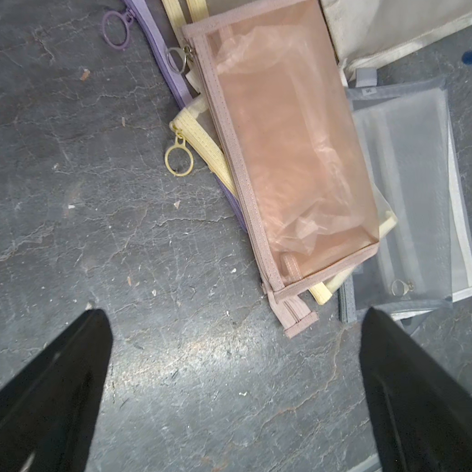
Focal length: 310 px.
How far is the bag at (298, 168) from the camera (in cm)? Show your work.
Physical size ≈ 22.4 cm
Endpoints: (245, 5), (333, 275)
Size in the image = √((333 - 245)² + (275 - 5)²) = 284 px
Depth = focal length · physical size / size in the image = 310 · 22.4 / 284 = 24.5 cm
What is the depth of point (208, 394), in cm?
25.9
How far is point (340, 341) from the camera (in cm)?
32.9
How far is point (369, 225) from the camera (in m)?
0.281
